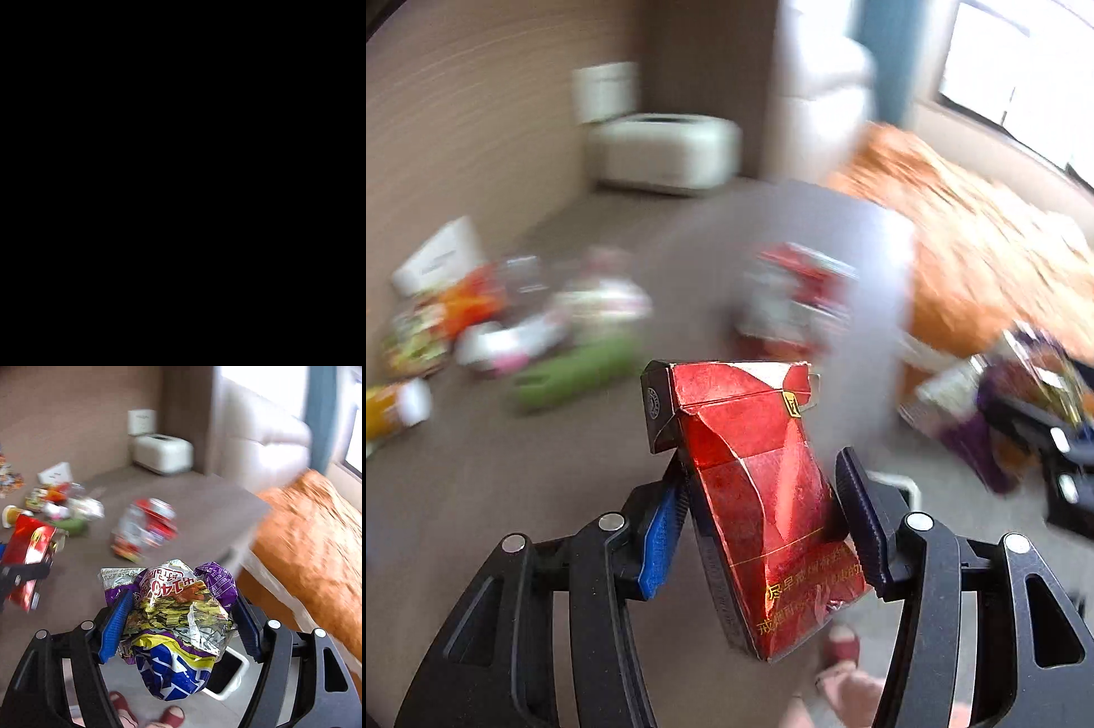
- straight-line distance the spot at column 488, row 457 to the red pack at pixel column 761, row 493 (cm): 21
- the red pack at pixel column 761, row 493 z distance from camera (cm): 9
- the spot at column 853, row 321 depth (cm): 28
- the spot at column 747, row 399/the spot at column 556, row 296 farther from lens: spot at column 556, row 296
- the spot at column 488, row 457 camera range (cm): 19
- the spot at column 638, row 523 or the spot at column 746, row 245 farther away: spot at column 746, row 245
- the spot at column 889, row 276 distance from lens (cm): 32
